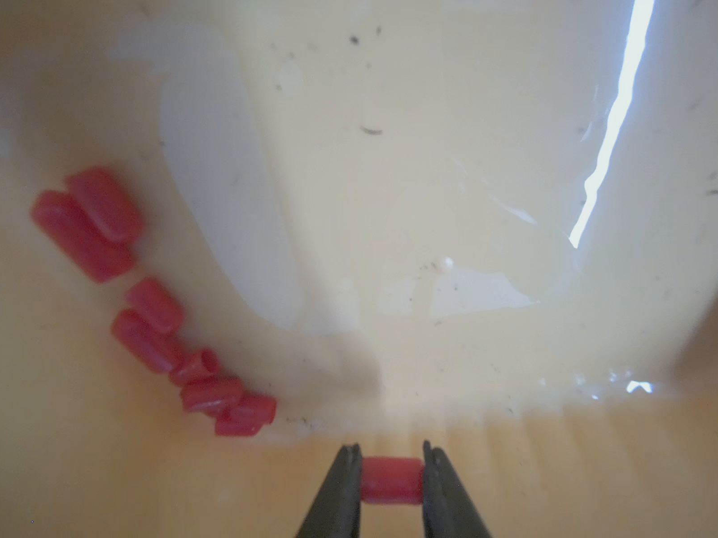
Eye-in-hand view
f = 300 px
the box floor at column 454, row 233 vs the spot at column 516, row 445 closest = the box floor at column 454, row 233
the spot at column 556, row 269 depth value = 0.082 meters
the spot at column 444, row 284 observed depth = 0.088 meters
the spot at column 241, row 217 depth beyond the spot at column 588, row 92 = 0.023 meters
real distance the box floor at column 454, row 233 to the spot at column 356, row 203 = 0.027 meters
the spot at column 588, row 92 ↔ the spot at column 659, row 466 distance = 0.118 meters
